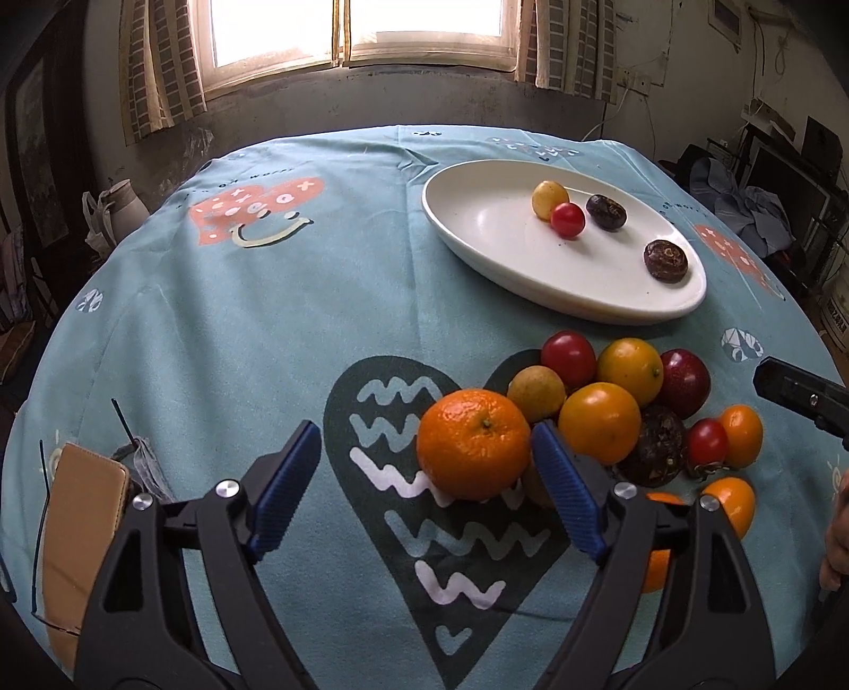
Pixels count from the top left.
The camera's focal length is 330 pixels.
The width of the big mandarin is 4.3 cm.
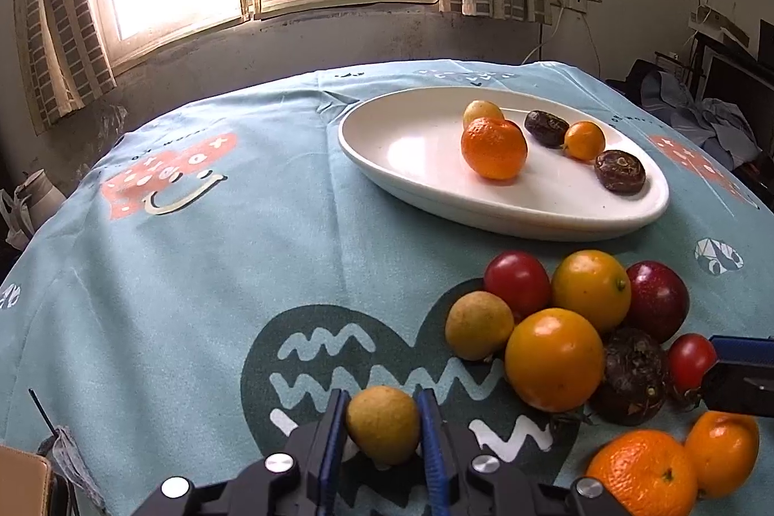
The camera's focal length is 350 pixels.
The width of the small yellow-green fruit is 2.3 cm.
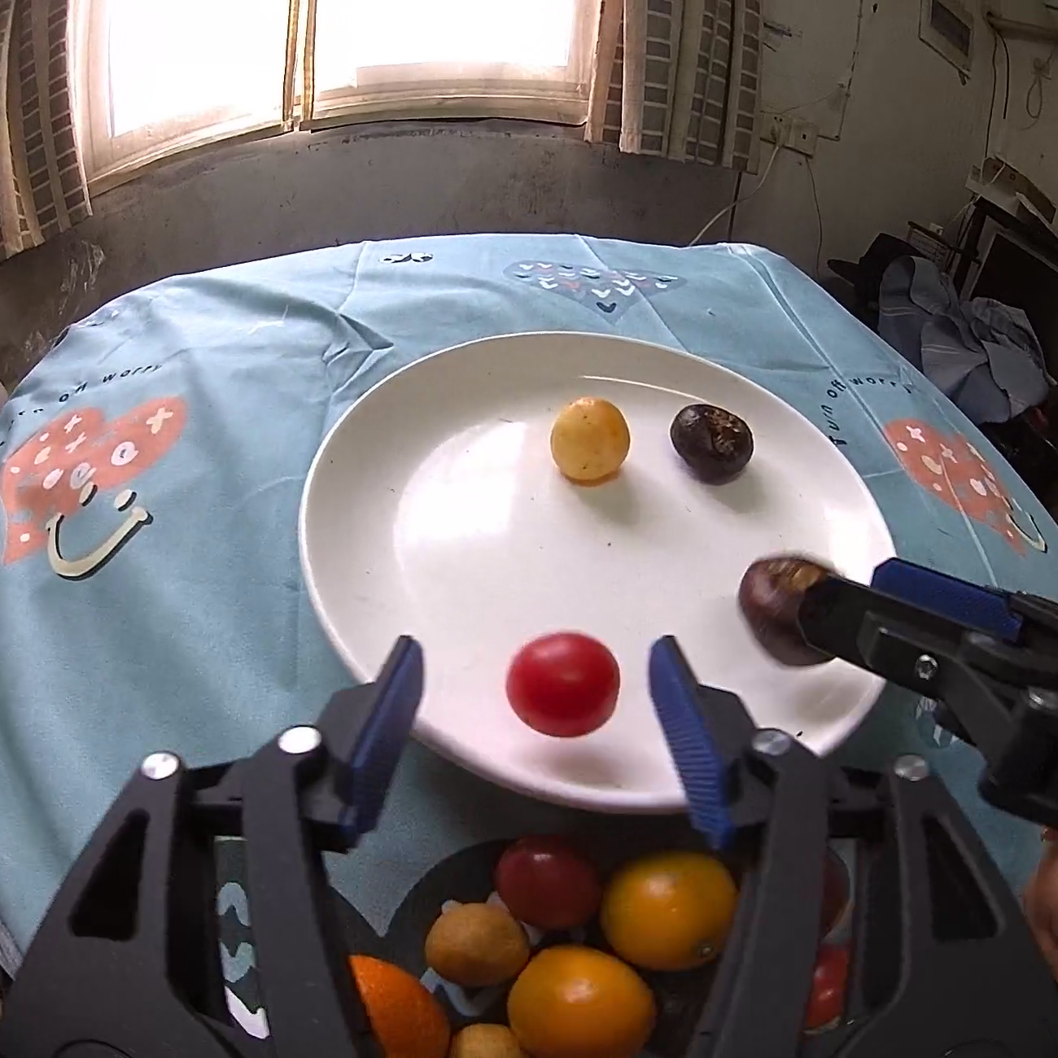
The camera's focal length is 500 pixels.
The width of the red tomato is 3.1 cm.
